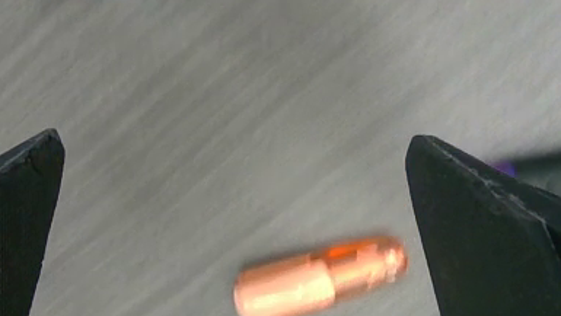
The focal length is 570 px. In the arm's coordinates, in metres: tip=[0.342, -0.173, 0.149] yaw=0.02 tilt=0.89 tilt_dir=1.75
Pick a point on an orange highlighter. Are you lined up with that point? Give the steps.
Orange highlighter: pixel (276, 291)
Going straight down, the gripper lands at: (297, 111)
Gap right in the image ≈ -0.009 m
Gap up in the image ≈ -0.086 m
Image right, in the arm's axes = (cos(yaw), sin(yaw)) = (cos(0.02), sin(0.02)) = (1.000, 0.020)
Image up, in the arm's axes = (-sin(yaw), cos(yaw)) = (-0.020, 1.000)
Move = gap right · image right + gap up · image up = -0.009 · (1.000, 0.020) + (-0.086) · (-0.020, 1.000) = (-0.007, -0.086) m
Goal = tip + move = (0.342, -0.173) + (-0.007, -0.086) = (0.335, -0.259) m
Distance to move = √((-0.007)² + (-0.086)²) = 0.086 m
Lined up (within 0.02 m)? 0.086 ≥ 0.02, so no
